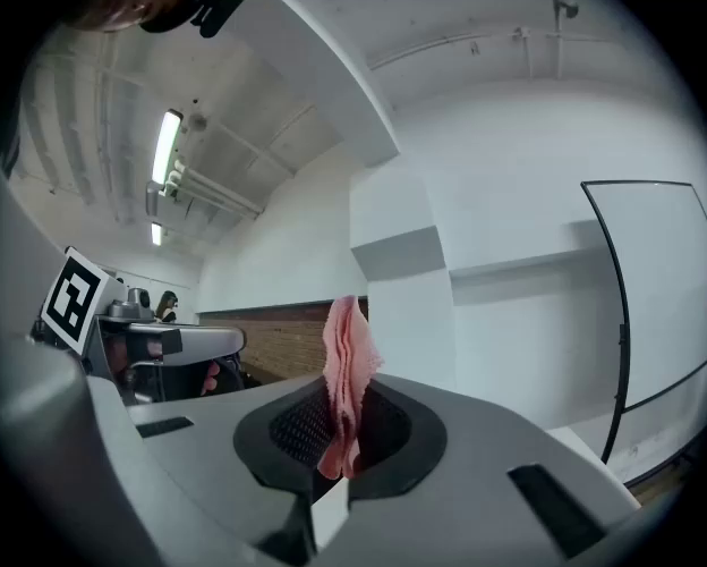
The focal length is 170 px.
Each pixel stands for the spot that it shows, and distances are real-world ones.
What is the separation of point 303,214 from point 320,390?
5.434ft

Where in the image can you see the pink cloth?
(345, 357)

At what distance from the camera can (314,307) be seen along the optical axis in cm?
136.4

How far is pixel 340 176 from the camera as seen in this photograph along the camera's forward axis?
4.434ft

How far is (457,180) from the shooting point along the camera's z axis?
784mm

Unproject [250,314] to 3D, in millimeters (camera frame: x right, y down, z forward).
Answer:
(-1287, 391, 1946)

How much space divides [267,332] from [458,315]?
1722 mm

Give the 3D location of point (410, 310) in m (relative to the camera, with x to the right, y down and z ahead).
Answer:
(0.262, 0.122, 0.758)

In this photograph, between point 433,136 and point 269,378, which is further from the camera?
point 269,378

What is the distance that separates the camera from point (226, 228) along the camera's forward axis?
2.862m

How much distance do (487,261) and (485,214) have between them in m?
0.242

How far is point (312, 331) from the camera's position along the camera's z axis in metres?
1.326

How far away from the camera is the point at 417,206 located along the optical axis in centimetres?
67.9

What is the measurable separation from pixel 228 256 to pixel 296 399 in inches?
131.05

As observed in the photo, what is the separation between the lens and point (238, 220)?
8.833 ft

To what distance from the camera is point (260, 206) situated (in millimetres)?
2077

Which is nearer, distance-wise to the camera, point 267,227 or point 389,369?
point 389,369

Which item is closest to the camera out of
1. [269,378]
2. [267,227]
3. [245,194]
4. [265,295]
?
[269,378]
